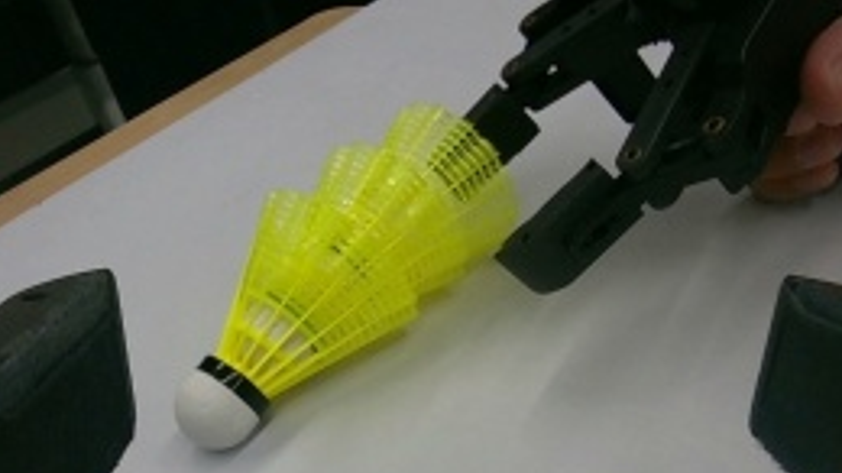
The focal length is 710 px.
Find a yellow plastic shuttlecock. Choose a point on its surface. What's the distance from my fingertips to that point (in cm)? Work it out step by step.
Where the fingertips would meet: pixel (454, 346), depth ~ 11.2 cm
Yellow plastic shuttlecock: pixel (364, 244), depth ~ 22.8 cm
Ahead = object depth - fingertip depth = 22.8 - 11.2 = 11.6 cm
Right of the fingertips ~ -1.9 cm
Down from the fingertips ~ -3.1 cm
Distance = sqrt(ahead**2 + right**2 + down**2) = sqrt(11.6**2 + (-1.9)**2 + (-3.1)**2) = 12.2 cm
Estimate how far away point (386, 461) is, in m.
0.213
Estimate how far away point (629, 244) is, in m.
0.276
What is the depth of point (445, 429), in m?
0.218
